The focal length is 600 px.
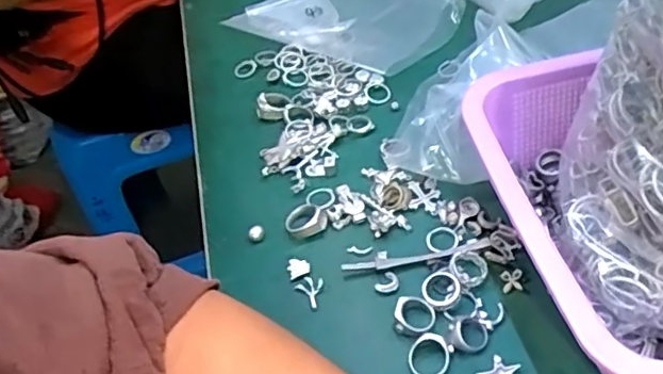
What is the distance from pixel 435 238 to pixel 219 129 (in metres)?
0.212

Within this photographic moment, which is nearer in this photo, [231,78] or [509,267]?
[509,267]

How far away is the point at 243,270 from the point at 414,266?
4.34 inches

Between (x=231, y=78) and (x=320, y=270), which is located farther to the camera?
(x=231, y=78)

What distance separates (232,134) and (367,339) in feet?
0.731

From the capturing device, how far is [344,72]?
0.515 m

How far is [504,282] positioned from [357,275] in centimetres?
9.3

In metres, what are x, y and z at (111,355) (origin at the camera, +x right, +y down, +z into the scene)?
(-0.086, 0.067, 0.250)

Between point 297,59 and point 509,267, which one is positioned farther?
point 297,59

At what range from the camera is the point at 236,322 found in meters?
0.295

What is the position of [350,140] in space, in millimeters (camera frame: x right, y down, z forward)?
(16, -36, 467)

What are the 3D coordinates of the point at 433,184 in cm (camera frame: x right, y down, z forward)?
(7.3, -0.1, 41.7)

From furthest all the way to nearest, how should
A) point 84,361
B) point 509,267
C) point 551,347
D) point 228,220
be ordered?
point 228,220 > point 509,267 > point 551,347 > point 84,361

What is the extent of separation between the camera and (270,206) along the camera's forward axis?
0.429 meters

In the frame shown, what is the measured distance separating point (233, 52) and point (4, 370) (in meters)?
0.403

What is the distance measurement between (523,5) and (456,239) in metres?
0.251

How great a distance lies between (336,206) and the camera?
414mm

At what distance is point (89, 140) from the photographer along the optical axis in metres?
0.908

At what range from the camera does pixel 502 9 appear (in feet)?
1.657

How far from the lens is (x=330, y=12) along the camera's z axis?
1.979 ft

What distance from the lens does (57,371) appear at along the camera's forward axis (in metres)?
0.220

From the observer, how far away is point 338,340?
0.352 metres

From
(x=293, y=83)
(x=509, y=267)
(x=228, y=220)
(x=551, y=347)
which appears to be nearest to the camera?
(x=551, y=347)
